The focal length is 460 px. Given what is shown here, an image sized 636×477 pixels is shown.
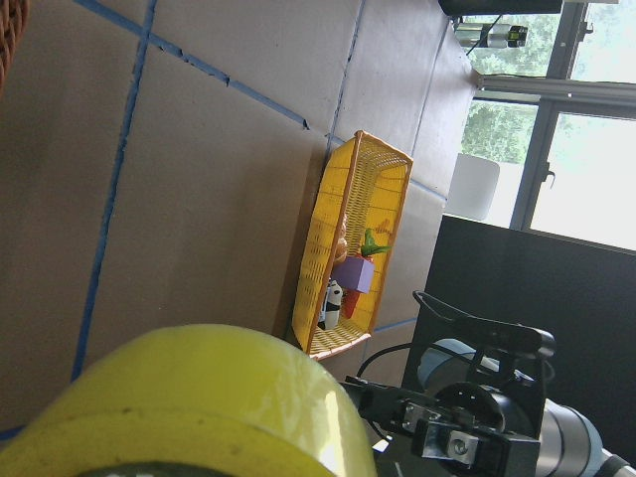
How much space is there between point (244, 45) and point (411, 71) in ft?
1.854

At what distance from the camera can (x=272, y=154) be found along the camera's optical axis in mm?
677

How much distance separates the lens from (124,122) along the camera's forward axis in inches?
18.19

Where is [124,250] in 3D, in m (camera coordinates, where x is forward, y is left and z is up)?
(0.497, 0.208, -0.010)

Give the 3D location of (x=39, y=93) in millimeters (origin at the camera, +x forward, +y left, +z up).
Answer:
(387, 235, 124)

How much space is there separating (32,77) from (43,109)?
0.027 metres

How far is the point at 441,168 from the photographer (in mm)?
1403

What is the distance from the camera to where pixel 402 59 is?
985mm

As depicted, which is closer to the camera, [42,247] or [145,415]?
[145,415]

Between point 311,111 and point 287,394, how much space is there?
67.2cm

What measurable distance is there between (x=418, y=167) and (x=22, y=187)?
0.995 meters

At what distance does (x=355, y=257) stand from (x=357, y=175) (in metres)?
0.164

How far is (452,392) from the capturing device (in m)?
0.380

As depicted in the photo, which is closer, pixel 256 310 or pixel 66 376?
pixel 66 376

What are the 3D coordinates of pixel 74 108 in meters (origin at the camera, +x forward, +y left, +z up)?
(0.415, 0.220, 0.119)

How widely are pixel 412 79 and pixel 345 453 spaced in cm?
105.6

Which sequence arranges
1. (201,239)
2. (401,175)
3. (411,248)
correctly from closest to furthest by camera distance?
(201,239) → (401,175) → (411,248)

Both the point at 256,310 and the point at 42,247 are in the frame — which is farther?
the point at 256,310

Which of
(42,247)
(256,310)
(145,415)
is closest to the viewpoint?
(145,415)

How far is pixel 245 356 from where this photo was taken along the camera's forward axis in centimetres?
11.7

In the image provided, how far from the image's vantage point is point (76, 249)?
0.449m

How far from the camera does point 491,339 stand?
41.2cm

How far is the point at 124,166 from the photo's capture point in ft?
1.554
